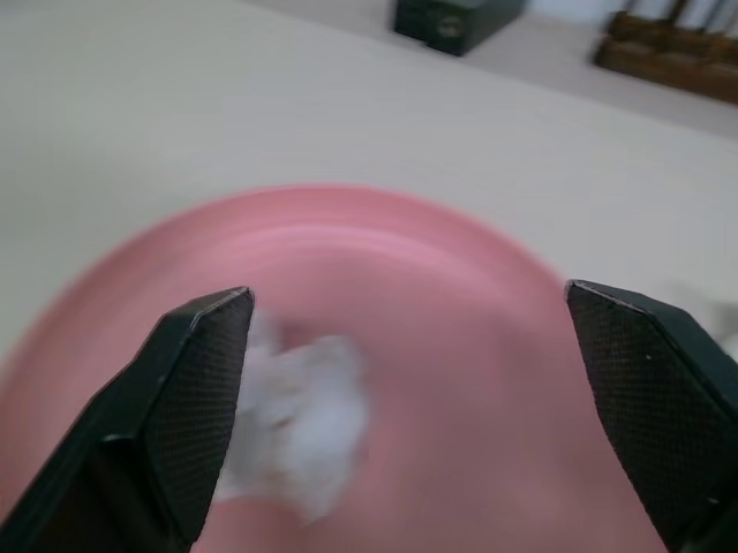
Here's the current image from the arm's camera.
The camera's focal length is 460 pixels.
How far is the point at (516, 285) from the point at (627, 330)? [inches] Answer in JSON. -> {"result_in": 4.6}
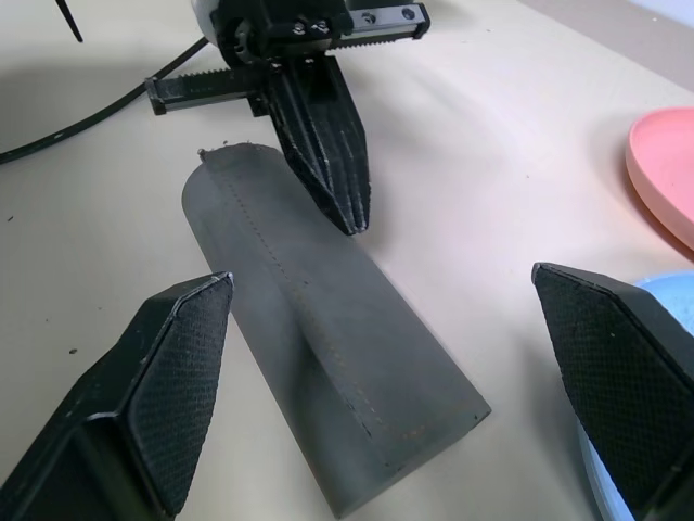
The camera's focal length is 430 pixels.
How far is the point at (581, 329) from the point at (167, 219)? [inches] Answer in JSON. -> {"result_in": 7.9}
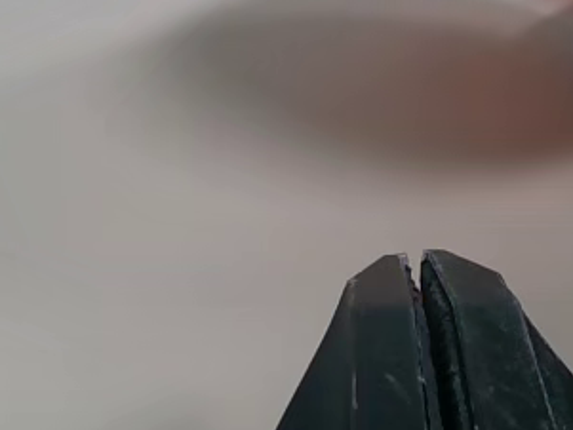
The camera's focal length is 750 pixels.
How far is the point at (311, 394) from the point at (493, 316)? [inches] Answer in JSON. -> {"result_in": 0.8}
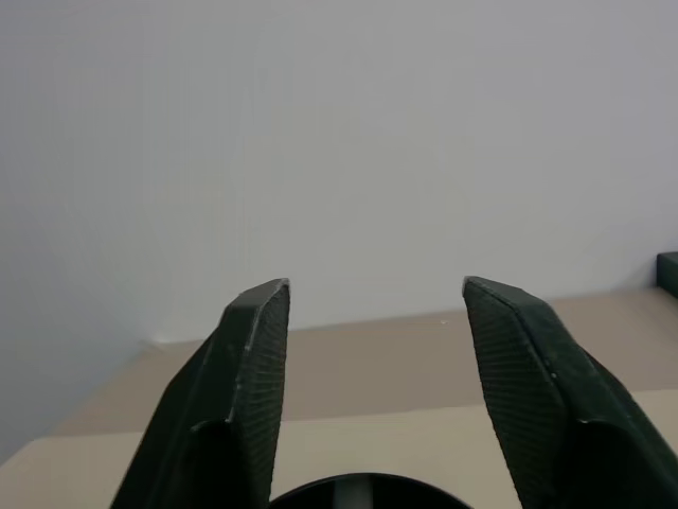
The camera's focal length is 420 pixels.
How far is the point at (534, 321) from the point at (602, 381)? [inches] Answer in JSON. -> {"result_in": 0.5}
